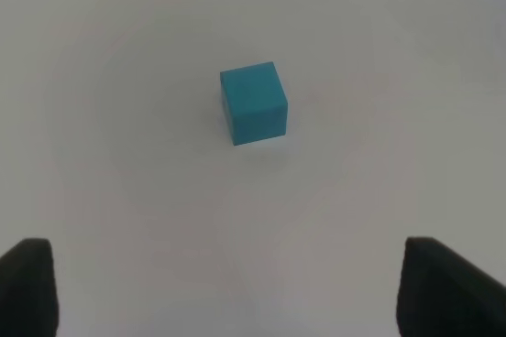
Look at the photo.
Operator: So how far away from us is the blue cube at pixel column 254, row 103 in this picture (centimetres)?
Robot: Somewhere near 38.3 centimetres.
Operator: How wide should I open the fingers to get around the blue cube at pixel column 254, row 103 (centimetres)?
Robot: Close to 4.3 centimetres.
